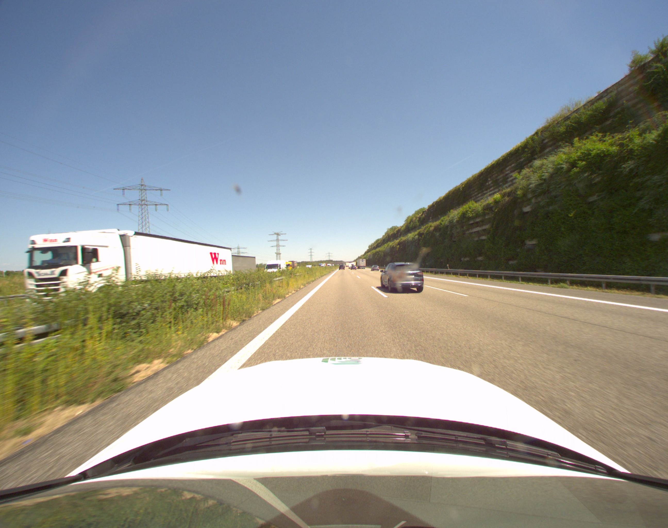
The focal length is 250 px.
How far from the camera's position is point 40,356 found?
9.33ft

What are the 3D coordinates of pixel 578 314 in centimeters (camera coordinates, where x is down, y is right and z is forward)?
(146, 687, 716)

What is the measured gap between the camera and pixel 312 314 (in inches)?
310

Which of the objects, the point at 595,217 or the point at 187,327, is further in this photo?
the point at 595,217

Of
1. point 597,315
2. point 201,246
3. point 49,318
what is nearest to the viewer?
point 49,318

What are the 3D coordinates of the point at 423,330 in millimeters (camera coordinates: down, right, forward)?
(1532, 1934, 5701)

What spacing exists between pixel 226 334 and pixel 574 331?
7.64m

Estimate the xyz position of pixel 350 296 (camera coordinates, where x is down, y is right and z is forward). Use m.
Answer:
(1.63, 0.58, 12.21)

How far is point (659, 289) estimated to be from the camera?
11.8m

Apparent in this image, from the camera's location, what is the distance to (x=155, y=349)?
14.1 feet

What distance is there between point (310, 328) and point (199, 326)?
2.48m

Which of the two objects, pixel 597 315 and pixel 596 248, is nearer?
pixel 597 315

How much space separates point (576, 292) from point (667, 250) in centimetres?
518

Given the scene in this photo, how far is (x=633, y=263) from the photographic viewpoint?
13.7 m

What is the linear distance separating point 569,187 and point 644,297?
11887mm

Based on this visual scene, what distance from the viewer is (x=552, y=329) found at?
5.54 metres

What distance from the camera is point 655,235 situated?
13.3 m

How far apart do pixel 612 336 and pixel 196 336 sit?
8.35 metres

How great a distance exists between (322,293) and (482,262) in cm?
2383

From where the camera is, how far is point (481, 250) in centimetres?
2940

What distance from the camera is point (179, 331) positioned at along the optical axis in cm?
522

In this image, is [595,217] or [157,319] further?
[595,217]

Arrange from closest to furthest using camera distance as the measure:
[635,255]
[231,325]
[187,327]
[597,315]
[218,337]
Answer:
[218,337] → [187,327] → [231,325] → [597,315] → [635,255]
